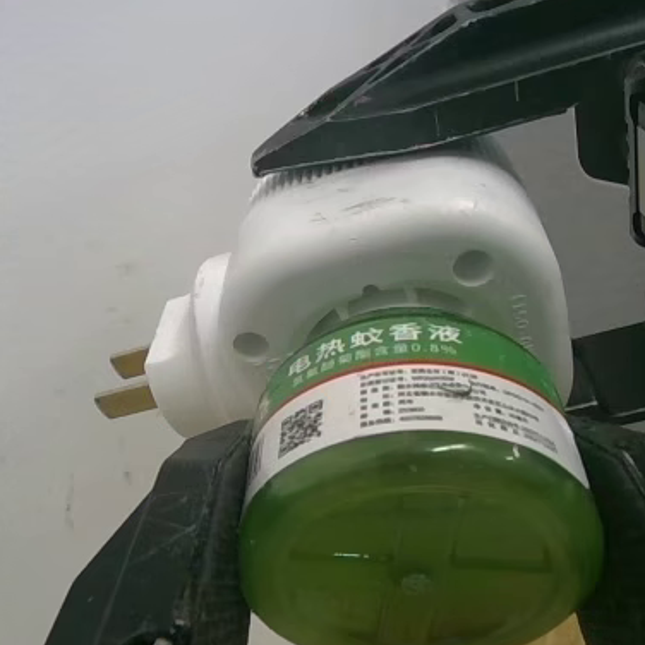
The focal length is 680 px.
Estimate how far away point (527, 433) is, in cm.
7.1
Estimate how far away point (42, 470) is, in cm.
22.8
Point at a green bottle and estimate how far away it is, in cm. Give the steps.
Location: (422, 525)
Edge pixels: (247, 488), (587, 488)
Apparent span = 587 - 247 = 340 px
True span: about 3.7 cm
Distance = focal length * true span / apparent span = 680 * 3.7 / 340 = 7.4 cm
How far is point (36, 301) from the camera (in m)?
0.228
